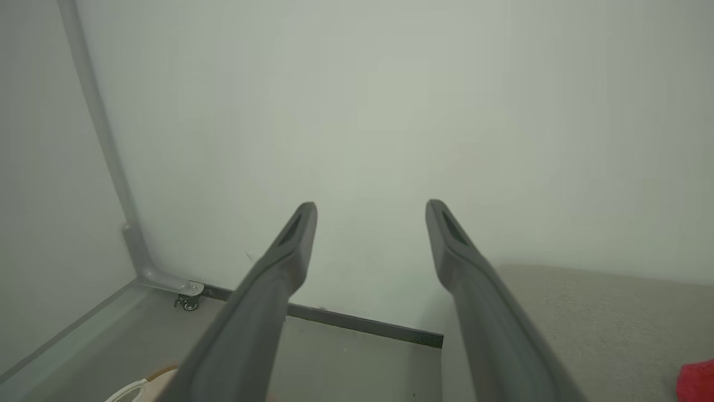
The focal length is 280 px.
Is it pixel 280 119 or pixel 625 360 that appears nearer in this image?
pixel 625 360

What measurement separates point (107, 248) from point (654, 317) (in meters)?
1.071

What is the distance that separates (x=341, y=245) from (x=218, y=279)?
41.3 centimetres

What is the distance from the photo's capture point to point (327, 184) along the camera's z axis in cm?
56.3

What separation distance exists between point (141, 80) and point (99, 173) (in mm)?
259

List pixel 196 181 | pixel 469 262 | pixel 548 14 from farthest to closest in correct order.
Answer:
pixel 196 181 > pixel 548 14 > pixel 469 262

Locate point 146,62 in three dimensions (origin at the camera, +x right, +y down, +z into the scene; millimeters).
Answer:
(-434, -278, 549)

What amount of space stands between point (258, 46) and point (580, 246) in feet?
2.212

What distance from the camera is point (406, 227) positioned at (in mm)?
560

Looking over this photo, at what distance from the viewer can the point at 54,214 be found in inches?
21.86

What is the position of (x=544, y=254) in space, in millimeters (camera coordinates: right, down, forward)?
(348, 106, 507)

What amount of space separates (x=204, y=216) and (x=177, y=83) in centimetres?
31.3

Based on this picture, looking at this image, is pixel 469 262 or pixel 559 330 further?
pixel 559 330

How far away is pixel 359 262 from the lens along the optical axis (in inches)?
24.90

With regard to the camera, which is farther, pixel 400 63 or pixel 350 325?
pixel 350 325

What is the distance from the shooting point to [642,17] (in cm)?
33.3

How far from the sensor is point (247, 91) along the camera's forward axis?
1.712ft

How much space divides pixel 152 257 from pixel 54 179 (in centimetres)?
32.5

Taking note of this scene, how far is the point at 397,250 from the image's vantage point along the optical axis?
1.940 ft

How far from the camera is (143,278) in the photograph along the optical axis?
2.458 feet

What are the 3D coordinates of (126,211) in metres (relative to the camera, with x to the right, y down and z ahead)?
(-0.614, 0.039, 0.712)

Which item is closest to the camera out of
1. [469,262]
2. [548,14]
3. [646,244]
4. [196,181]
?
[469,262]

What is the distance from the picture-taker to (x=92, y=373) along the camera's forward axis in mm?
589
